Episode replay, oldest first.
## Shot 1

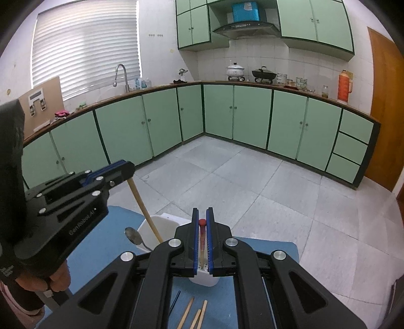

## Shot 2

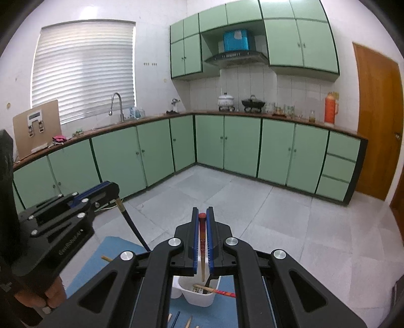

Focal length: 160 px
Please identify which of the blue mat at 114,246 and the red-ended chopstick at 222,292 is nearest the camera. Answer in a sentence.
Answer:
The red-ended chopstick is the nearer one.
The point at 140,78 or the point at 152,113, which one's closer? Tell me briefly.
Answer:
Looks like the point at 140,78.
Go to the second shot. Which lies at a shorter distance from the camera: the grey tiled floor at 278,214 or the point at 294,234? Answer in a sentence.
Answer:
The point at 294,234 sits closer.
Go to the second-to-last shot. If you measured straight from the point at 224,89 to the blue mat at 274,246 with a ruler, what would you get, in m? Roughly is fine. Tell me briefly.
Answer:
About 1.8m apart.
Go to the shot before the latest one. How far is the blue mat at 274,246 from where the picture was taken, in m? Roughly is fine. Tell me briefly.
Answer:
Close to 0.3m.
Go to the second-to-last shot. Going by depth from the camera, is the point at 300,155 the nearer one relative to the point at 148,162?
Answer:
Yes
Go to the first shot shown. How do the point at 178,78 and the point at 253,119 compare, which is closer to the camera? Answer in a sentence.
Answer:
The point at 253,119 is nearer the lens.
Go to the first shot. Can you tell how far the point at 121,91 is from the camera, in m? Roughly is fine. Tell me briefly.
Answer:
1.5m or so.
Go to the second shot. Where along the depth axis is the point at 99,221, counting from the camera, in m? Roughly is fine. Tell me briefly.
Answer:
1.2m, roughly.
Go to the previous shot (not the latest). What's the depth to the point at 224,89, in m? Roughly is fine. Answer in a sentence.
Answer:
I'd estimate 1.6m.
